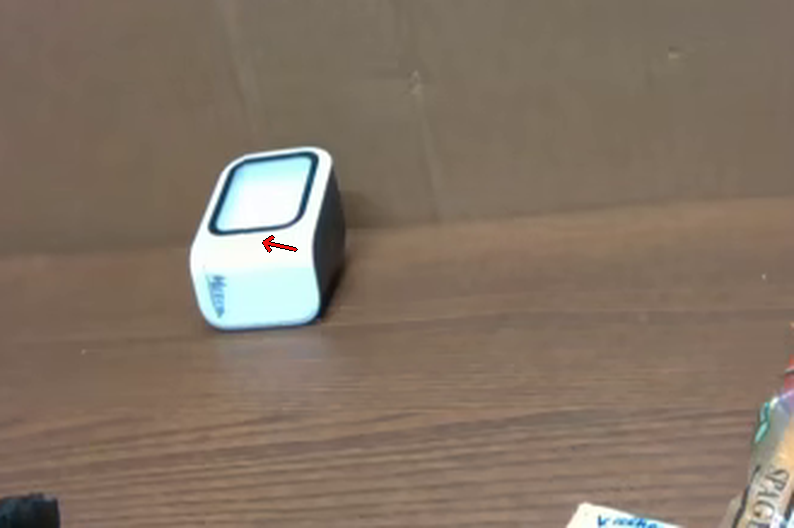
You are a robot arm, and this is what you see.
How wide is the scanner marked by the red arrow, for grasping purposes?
0.112 metres.
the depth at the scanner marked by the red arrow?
0.524 metres.
